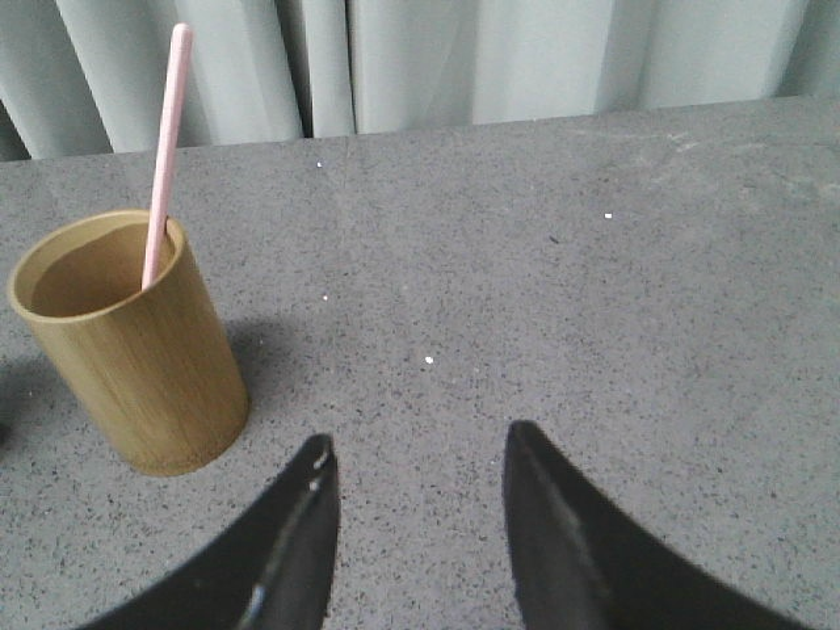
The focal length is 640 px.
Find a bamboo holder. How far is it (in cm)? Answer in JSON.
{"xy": [145, 357], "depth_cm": 30.0}
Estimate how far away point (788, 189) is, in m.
0.528
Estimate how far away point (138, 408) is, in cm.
31.9
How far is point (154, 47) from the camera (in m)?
0.601
